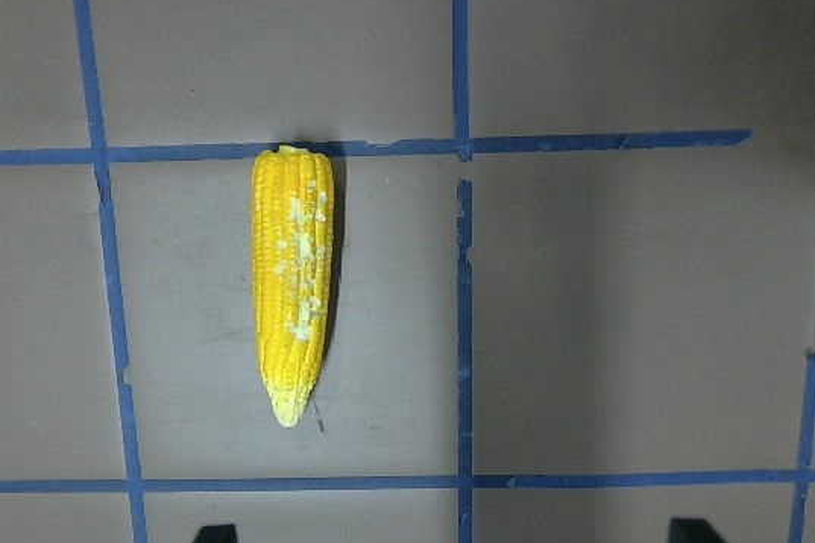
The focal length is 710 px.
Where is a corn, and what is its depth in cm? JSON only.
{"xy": [292, 211], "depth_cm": 42.5}
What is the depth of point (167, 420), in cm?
51.0
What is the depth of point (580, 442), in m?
0.51
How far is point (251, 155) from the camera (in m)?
0.46
